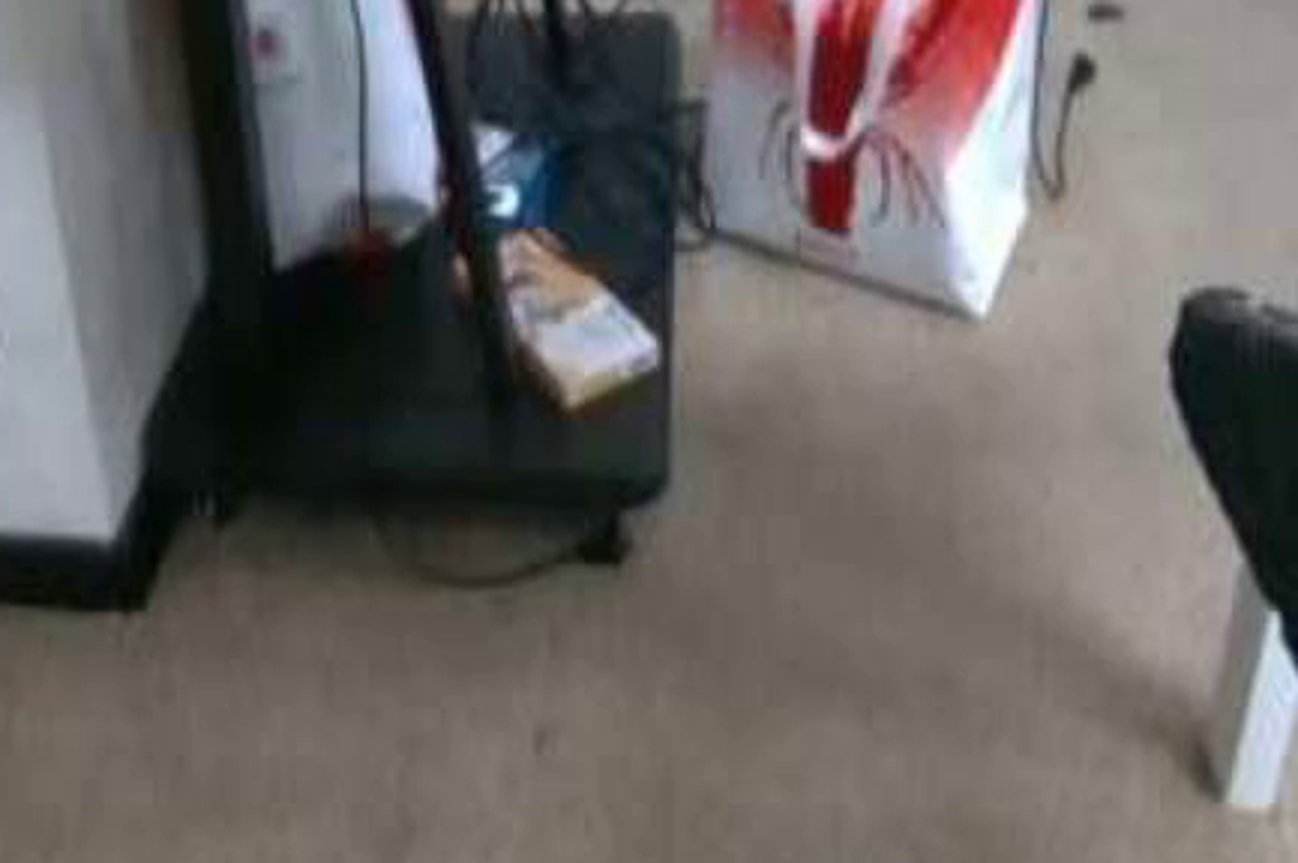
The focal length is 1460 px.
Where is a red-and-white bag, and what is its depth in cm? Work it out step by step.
Location: (879, 58)
Opposite edges: (710, 48), (1045, 72)
Size in the image = sqrt((1045 - 710)^2 + (72 - 48)^2) = 336 px
True size ≈ 29.7 cm
Depth = focal length * true size / size in the image = 1460 * 29.7 / 336 = 129.1 cm
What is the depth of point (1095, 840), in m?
0.910
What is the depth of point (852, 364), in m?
1.284
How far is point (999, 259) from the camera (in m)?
1.358
